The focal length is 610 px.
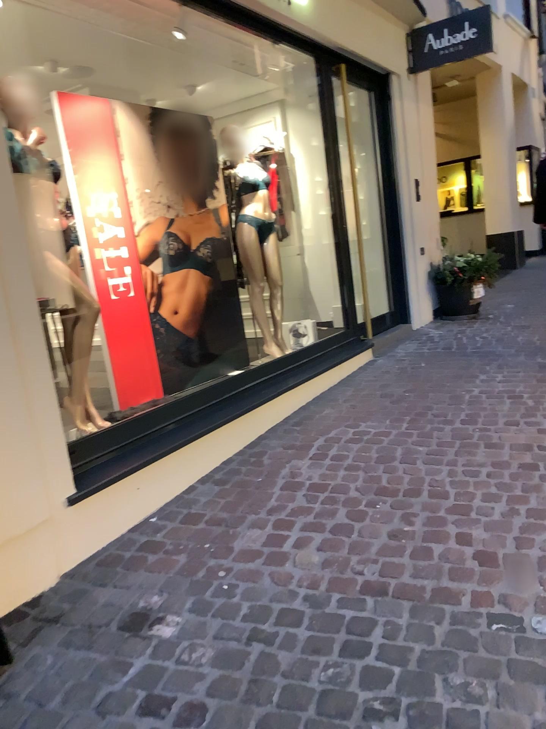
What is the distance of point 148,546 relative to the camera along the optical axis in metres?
2.40

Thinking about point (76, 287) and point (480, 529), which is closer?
point (480, 529)

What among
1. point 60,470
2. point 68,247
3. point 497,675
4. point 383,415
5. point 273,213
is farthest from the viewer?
point 273,213

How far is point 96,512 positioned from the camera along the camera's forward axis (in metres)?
2.43

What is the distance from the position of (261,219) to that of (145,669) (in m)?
3.39

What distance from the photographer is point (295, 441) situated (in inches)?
130

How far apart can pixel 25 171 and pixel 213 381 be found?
1.83m

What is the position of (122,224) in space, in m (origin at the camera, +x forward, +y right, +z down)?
(3.61, -0.89, -0.78)

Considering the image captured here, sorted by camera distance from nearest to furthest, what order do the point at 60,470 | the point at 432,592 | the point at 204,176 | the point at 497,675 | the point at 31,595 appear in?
the point at 497,675
the point at 432,592
the point at 31,595
the point at 60,470
the point at 204,176

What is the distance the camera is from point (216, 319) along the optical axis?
432 cm

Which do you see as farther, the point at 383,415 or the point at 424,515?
the point at 383,415

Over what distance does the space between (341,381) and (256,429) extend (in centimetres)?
103

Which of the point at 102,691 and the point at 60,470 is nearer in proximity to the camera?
the point at 102,691

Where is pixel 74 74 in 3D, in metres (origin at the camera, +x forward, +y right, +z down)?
(4.25, -1.39, -1.98)

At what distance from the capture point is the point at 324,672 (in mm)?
1620

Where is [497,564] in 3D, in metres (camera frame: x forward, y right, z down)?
(2.01, 0.75, 0.69)

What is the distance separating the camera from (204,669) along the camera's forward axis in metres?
1.68

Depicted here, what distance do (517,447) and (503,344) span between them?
1924 millimetres

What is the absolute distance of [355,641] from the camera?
1724mm

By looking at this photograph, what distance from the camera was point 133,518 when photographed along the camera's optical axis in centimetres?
261

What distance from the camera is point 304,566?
2.13 metres

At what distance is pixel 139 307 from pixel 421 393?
1830 mm

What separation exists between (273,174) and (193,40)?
1074 millimetres
